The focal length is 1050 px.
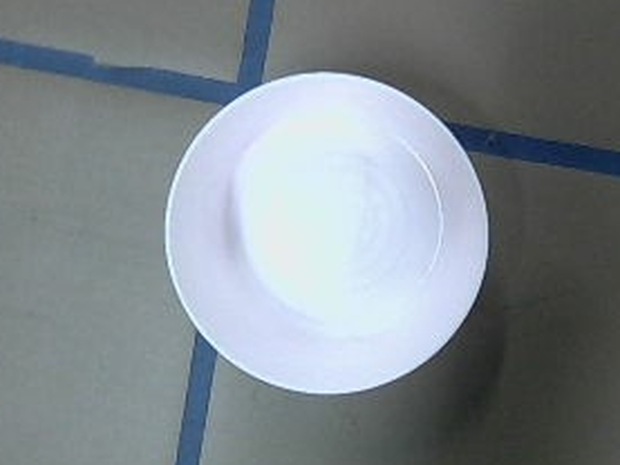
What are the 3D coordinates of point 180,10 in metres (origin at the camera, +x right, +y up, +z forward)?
(-0.051, 0.089, 0.429)

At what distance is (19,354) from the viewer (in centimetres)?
46.1

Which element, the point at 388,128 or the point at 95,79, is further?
the point at 95,79

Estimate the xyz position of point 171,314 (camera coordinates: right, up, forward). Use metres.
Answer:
(-0.057, -0.034, 0.448)

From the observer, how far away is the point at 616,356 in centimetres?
42.0

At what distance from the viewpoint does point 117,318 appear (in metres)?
0.452

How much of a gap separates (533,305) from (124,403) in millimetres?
178

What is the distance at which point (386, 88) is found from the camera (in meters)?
0.372

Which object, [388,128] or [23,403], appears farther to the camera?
[23,403]

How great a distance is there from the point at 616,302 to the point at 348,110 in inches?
5.29

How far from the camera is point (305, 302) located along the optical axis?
0.434 m

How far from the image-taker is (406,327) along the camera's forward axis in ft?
1.341

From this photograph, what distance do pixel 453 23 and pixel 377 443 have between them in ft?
0.582

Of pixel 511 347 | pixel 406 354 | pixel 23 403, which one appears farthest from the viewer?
pixel 23 403

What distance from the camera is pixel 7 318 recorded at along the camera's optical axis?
1.505ft

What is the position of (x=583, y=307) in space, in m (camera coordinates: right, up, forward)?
(0.112, -0.031, 0.420)

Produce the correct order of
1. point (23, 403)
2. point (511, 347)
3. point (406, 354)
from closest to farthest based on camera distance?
point (406, 354) → point (511, 347) → point (23, 403)

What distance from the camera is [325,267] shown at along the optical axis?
16.96 inches

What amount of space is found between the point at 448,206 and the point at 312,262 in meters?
0.064

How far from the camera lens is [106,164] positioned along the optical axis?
0.442 m

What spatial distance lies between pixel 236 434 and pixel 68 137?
141 millimetres

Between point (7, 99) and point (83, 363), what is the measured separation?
0.113 metres
